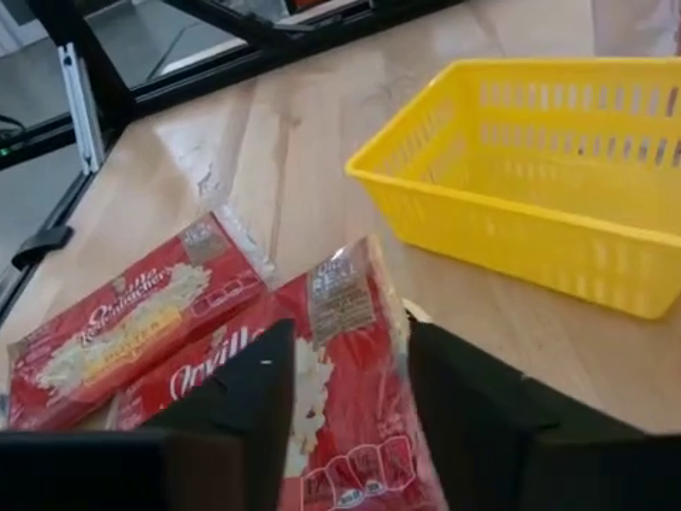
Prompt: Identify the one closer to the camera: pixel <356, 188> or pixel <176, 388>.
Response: Pixel <176, 388>

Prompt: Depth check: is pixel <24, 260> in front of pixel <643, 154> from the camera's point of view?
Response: No

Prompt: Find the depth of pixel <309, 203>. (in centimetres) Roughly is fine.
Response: 32 cm

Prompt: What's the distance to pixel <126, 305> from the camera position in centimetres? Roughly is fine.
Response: 28 cm

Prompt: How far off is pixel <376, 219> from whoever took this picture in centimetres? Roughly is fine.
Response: 28 cm

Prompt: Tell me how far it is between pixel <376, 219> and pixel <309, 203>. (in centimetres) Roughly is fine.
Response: 6 cm

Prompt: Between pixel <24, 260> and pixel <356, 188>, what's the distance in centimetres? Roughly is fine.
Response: 31 cm

